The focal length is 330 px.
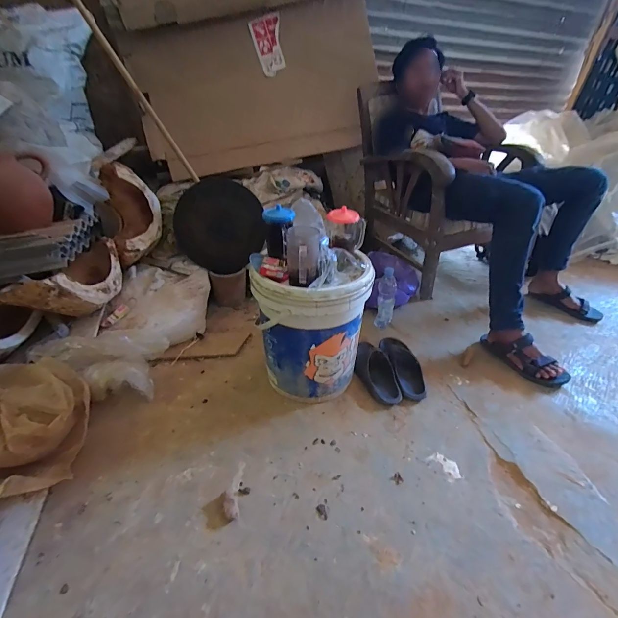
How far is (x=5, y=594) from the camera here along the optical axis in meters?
0.56

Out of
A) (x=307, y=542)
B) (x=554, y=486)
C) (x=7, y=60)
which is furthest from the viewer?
(x=7, y=60)

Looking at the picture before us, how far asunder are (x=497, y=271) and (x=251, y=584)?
1.03m

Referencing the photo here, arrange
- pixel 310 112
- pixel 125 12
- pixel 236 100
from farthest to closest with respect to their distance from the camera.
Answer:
pixel 310 112 > pixel 236 100 > pixel 125 12

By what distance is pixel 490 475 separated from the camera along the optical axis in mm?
742

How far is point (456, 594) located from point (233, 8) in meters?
2.01

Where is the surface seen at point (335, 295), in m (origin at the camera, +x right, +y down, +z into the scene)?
(0.057, -0.029, 0.712)

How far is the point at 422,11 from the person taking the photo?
5.721 ft

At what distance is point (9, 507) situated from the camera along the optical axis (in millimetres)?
655

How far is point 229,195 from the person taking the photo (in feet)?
3.81

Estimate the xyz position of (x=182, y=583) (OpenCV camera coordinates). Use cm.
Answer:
(-22.1, 48.1, 57.4)

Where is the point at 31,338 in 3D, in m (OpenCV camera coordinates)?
(-0.861, 0.090, 1.014)

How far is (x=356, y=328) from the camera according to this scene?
2.707 ft

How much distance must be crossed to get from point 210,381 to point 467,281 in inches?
47.71

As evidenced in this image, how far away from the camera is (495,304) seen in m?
1.05

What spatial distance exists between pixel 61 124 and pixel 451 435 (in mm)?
1591

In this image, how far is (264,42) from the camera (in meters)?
1.41

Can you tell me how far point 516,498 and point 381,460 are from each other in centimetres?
28.6

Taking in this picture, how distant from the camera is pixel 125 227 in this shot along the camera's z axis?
128.1 centimetres

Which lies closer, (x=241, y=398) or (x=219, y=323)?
(x=241, y=398)

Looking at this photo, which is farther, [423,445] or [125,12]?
[125,12]

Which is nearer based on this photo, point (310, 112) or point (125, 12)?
point (125, 12)

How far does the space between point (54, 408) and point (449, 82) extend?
1.69 m
